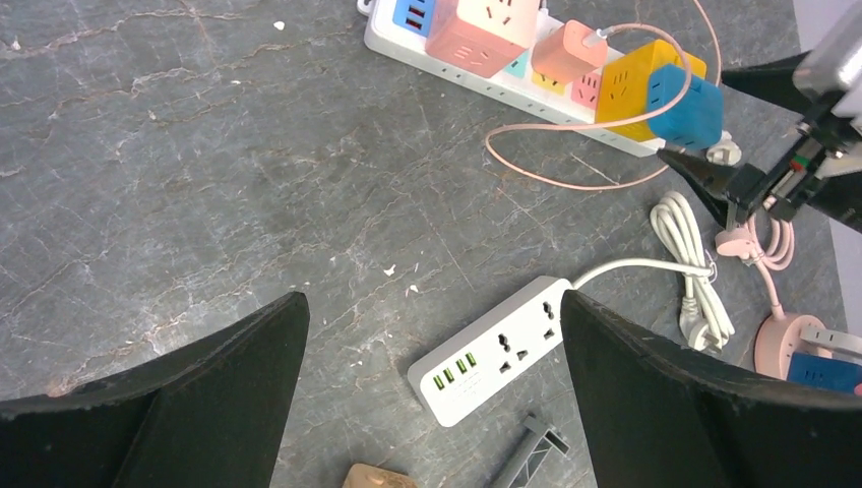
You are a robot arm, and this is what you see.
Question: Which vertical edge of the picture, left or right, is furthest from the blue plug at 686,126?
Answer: left

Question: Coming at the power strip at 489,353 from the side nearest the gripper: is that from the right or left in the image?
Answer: left

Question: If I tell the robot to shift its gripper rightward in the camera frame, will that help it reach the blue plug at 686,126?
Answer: yes

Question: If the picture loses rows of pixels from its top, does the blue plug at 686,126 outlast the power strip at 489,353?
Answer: no

